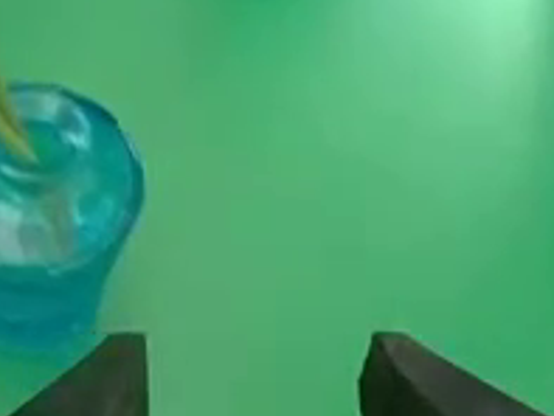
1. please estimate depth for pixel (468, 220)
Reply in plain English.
Somewhere near 0.412m.
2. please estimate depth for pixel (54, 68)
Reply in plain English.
Somewhere near 0.398m.
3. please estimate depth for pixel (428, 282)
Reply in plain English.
Somewhere near 0.390m.
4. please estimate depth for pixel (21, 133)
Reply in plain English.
Somewhere near 0.261m.
